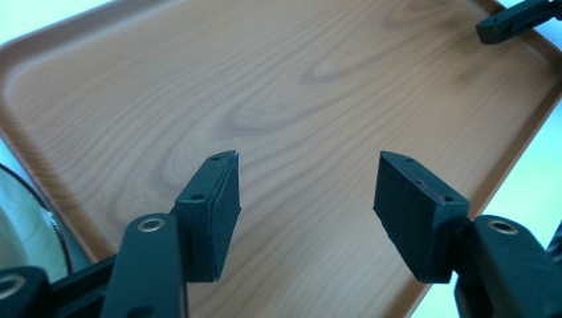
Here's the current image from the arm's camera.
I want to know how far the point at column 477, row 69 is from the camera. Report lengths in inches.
It's 10in away.
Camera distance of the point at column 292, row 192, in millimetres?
About 176mm.
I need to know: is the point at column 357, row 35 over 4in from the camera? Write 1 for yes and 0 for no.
1
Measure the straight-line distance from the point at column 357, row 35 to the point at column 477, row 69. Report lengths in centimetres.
The distance is about 11cm.
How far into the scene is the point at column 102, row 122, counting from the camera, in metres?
0.17m from the camera.
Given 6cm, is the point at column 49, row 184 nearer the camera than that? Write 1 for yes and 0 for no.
0
